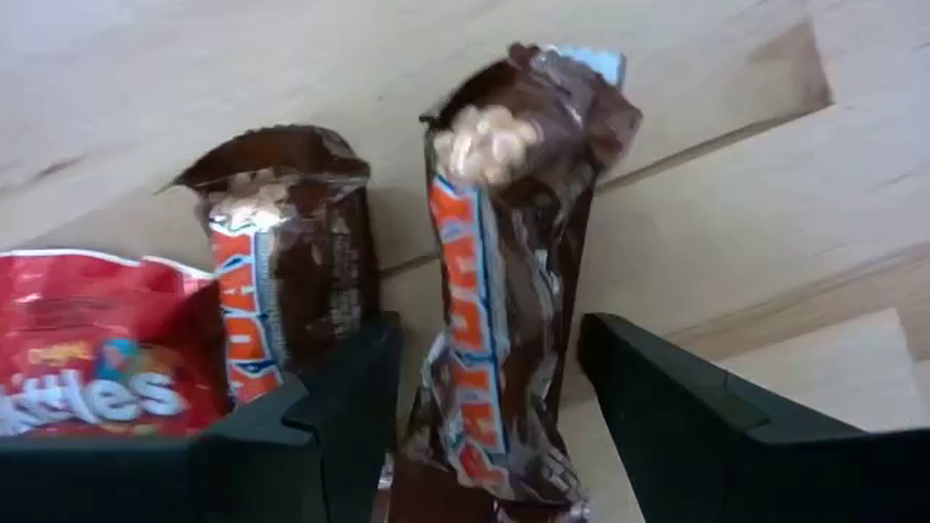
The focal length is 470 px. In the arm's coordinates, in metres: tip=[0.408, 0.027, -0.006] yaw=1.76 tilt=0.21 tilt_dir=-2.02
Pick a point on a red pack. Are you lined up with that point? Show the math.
Red pack: at (87, 369)
Spot straight below the gripper: (508, 338)
Gap right in the image ≈ -0.090 m
Gap up in the image ≈ -0.004 m
Image right, in the arm's axes = (cos(yaw), sin(yaw)) = (cos(1.76), sin(1.76)) = (-0.188, 0.982)
Image up, in the arm's axes = (-sin(yaw), cos(yaw)) = (-0.982, -0.188)
Move = gap right × image right + gap up × image up = -0.090 × (-0.188, 0.982) + (-0.004) × (-0.982, -0.188) = (0.021, -0.088) m
New position = tip + move = (0.408, 0.027) + (0.021, -0.088) = (0.429, -0.061) m
Length of the move = √(0.021² + (-0.088)²) = 0.090 m
Lined up (within 0.02 m)? 0.090 ≥ 0.02, so no
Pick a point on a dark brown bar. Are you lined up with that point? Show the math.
Dark brown bar: at (500, 249)
Spot straight below the gripper: (508, 338)
Gap right in the image ≈ 0.000 m
Gap up in the image ≈ 0.027 m
Image right, in the arm's axes = (cos(yaw), sin(yaw)) = (cos(1.76), sin(1.76)) = (-0.188, 0.982)
Image up, in the arm's axes = (-sin(yaw), cos(yaw)) = (-0.982, -0.188)
Move = gap right × image right + gap up × image up = 0.000 × (-0.188, 0.982) + 0.027 × (-0.982, -0.188) = (-0.027, -0.005) m
New position = tip + move = (0.408, 0.027) + (-0.027, -0.005) = (0.381, 0.022) m
Length of the move = √((-0.027)² + (-0.005)²) = 0.027 m
Lined up (within 0.02 m)? 0.027 ≥ 0.02, so no
